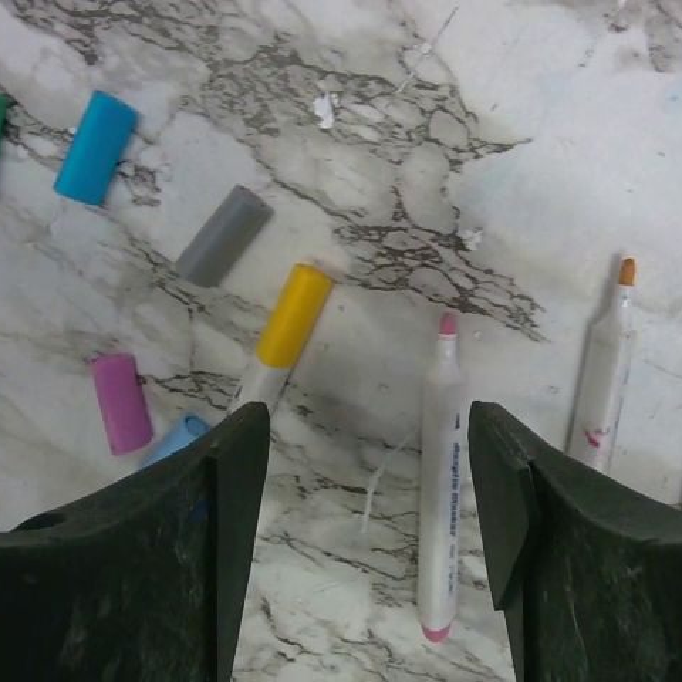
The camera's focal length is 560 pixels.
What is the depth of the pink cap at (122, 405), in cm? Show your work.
Physical size ≈ 3.0 cm
Edges: (110, 356), (134, 449)
Apparent size = √((134 - 110)² + (449 - 356)²) = 96 px
Depth = focal length × physical size / apparent size = 560 × 3.0 / 96 = 17.5 cm
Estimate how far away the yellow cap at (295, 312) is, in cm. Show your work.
Physical size ≈ 3.2 cm
Edges: (271, 366), (316, 269)
Apparent size = √((316 - 271)² + (366 - 269)²) = 107 px
Depth = focal length × physical size / apparent size = 560 × 3.2 / 107 = 16.7 cm
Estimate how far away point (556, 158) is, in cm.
15.8
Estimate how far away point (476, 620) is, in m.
0.196
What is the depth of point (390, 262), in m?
0.167
